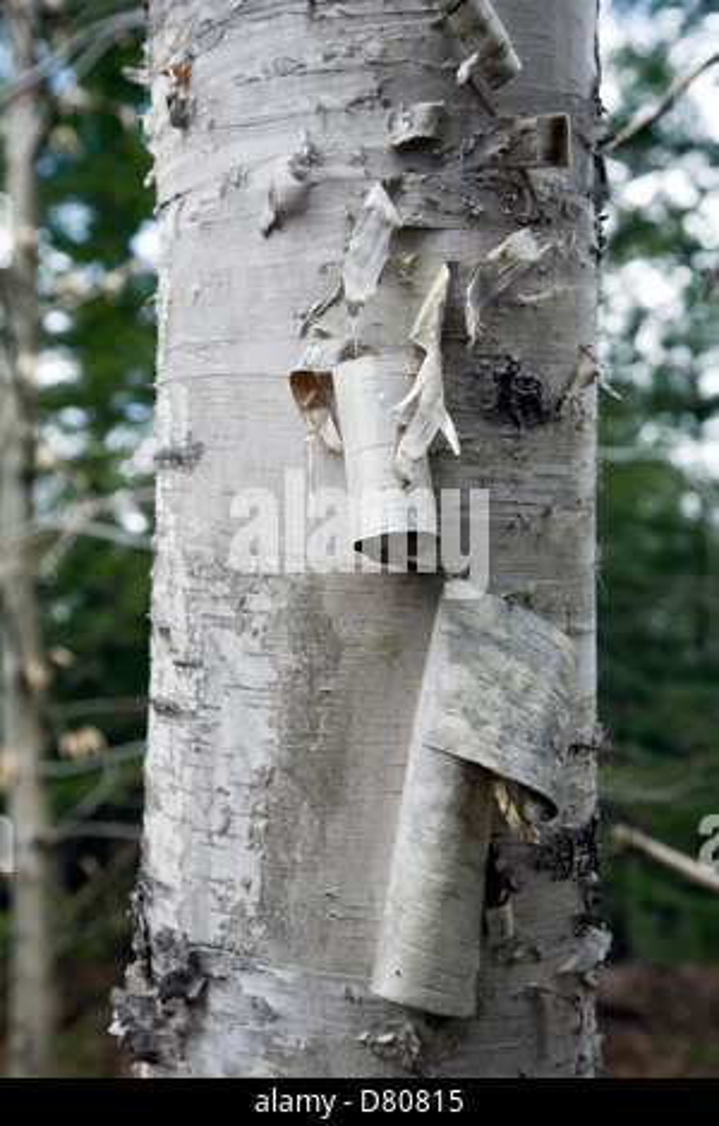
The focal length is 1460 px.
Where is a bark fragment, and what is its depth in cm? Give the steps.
Position in the image: (458, 779)
Opposite edges: (415, 1005), (516, 607)
Apparent size = √((516 - 415)² + (1005 - 607)²) = 411 px
Physical size ≈ 23.0 cm
Depth = focal length · physical size / apparent size = 1460 · 23.0 / 411 = 81.7 cm
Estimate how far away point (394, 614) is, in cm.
84.0
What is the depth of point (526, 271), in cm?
86.7
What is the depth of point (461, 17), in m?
0.829
